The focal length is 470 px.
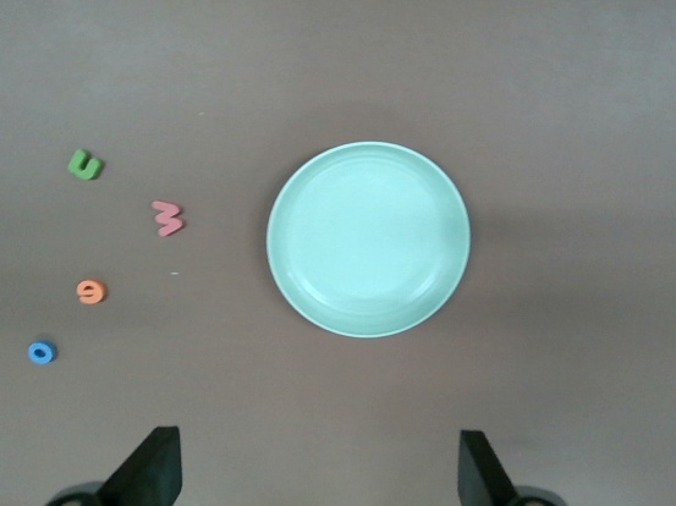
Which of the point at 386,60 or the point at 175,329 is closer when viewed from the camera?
the point at 386,60

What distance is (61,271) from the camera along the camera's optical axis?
1.627 ft

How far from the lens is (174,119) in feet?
1.50

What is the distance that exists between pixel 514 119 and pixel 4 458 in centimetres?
68.3

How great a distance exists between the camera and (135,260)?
19.44 inches

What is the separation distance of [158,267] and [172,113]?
0.15 metres

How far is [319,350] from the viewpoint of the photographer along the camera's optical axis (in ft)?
1.72

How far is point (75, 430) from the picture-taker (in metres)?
0.55

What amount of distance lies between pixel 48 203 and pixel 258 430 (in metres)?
0.33

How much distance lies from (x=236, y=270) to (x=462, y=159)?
25.7 cm

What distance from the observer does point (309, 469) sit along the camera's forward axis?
1.860 feet

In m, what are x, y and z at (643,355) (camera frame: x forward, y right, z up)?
(0.528, 0.354, -0.118)

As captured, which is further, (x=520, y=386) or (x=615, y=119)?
(x=520, y=386)

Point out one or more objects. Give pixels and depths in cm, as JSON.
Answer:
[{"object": "green plate", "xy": [367, 238], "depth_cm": 48.4}]

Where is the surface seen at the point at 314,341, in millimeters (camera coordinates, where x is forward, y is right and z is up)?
(520, -25, -98)

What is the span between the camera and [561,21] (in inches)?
17.17

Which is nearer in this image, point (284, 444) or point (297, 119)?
point (297, 119)

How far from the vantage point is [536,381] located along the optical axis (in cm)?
53.6
